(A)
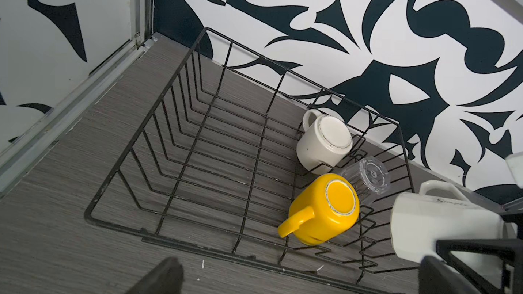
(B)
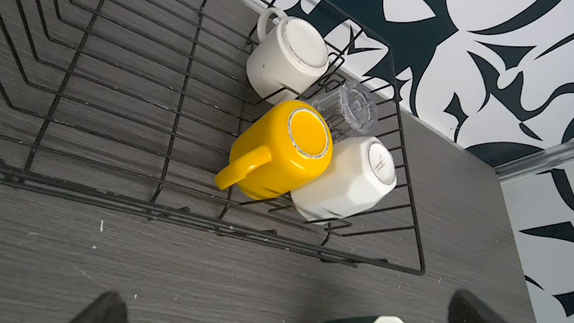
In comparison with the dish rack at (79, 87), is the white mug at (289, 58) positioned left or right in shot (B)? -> right
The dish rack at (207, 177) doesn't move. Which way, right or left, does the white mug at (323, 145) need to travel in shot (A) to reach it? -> left
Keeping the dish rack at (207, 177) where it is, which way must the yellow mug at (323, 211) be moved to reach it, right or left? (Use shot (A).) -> left
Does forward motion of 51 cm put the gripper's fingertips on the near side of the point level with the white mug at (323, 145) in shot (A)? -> no
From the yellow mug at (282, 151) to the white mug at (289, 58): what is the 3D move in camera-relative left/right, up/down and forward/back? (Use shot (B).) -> right: 0.8 cm, up: 9.7 cm, forward: 8.8 cm
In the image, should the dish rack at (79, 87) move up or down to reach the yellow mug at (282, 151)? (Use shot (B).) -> down
